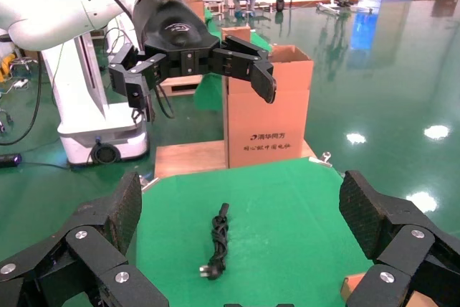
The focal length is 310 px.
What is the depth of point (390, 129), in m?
2.505
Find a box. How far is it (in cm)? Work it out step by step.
Location: (264, 125)
Endpoints: (223, 107), (307, 105)
Span in pixels = √((307 - 223)² + (107 - 105)²) = 84 px
Actual span ≈ 43.8 cm
Distance = focal length · actual span / span in pixels = 310 · 43.8 / 84 = 161.6 cm
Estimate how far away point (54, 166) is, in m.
2.419
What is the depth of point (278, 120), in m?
1.661
